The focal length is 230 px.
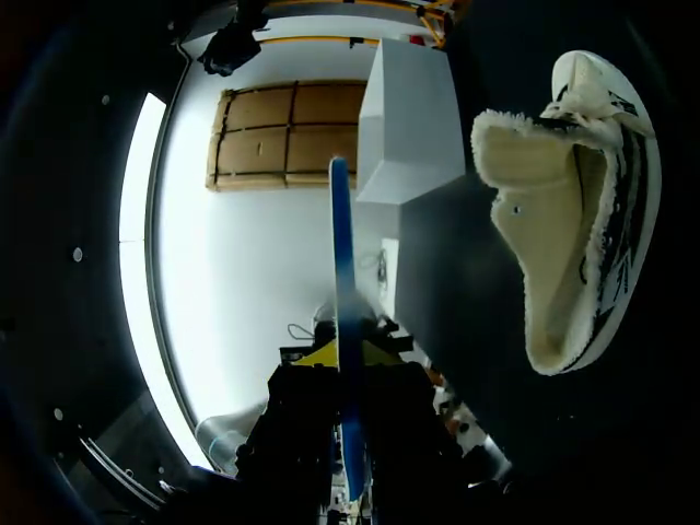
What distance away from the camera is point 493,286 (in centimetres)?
26.3

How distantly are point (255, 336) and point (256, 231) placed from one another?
2.529 ft

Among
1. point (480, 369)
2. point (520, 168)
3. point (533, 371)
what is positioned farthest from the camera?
point (480, 369)

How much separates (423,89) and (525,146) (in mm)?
319

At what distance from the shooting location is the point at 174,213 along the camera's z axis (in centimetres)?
138.8

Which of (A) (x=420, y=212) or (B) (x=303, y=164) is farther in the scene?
(B) (x=303, y=164)

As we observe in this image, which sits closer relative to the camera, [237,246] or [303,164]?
[303,164]

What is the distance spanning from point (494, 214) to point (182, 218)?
189.9 cm

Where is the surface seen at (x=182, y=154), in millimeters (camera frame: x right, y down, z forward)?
(-1346, -836, 1335)

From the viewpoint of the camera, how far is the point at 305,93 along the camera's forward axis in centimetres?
128.5

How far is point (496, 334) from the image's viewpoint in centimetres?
24.6

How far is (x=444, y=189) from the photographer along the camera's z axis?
0.406 m

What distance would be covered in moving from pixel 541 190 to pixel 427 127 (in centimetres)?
25.9

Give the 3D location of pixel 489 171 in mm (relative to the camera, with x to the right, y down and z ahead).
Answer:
(83, -53, 114)

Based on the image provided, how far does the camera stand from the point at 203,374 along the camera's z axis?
1.550 m

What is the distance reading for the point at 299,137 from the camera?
1.323 meters

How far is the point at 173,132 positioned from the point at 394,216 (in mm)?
1975

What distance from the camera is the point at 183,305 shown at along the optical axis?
1475 mm

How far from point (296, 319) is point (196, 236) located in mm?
974

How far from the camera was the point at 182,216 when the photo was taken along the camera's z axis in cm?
139.8

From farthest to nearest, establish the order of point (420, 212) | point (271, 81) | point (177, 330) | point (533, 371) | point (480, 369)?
point (177, 330) > point (271, 81) > point (420, 212) > point (480, 369) > point (533, 371)

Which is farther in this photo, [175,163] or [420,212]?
[175,163]

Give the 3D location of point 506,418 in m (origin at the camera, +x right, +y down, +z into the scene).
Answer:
(0.189, 0.193, 0.183)
